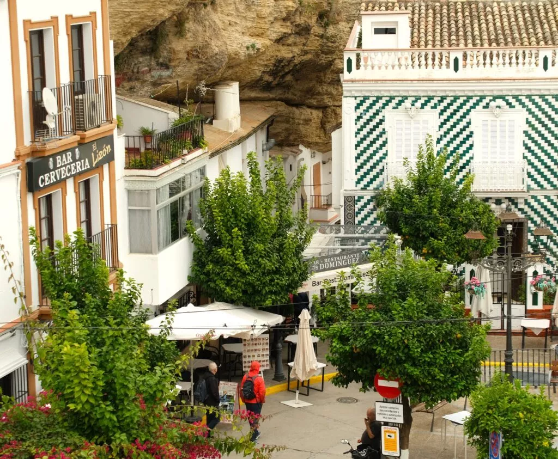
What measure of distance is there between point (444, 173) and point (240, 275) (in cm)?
777

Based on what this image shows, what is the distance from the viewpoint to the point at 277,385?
2514 cm

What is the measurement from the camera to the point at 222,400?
2230 cm

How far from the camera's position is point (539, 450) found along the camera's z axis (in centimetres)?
1747

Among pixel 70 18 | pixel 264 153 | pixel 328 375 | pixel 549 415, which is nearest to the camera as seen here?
pixel 549 415

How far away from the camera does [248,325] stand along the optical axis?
2362cm

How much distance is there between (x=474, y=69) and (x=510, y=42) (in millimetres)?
1918

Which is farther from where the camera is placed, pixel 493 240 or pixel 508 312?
pixel 493 240

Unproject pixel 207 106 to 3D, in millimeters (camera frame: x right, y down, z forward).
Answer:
(-2072, -3588, 33031)

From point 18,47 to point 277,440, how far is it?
8.81 metres

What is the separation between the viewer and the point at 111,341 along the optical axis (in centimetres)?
1553

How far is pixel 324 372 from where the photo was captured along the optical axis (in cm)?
2583

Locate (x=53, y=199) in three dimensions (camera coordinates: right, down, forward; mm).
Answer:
(-4093, -544, 20594)

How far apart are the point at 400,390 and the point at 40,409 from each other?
269 inches

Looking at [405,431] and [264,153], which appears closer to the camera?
[405,431]

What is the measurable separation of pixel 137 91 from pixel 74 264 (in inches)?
409

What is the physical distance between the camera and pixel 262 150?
1409 inches

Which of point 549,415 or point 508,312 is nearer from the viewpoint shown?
point 549,415

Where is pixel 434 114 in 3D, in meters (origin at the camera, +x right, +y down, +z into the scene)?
(4.20, -3.12, 30.64)

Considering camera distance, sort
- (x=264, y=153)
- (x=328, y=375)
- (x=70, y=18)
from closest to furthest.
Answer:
(x=70, y=18), (x=328, y=375), (x=264, y=153)

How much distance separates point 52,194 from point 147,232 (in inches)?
149

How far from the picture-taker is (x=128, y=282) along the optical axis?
19.2 m

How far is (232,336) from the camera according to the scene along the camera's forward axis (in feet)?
77.8
